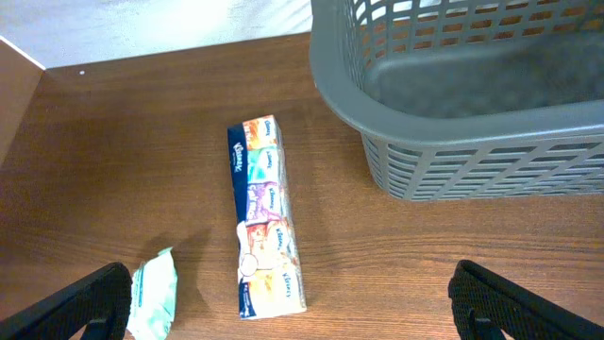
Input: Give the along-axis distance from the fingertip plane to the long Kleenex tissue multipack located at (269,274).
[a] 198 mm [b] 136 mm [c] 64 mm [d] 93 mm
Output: [a]
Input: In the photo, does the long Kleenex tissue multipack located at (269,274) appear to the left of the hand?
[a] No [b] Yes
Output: [b]
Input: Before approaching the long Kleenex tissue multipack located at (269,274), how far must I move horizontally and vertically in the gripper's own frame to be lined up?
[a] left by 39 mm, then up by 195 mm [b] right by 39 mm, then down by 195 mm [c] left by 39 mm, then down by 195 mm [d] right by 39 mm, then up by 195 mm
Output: [c]
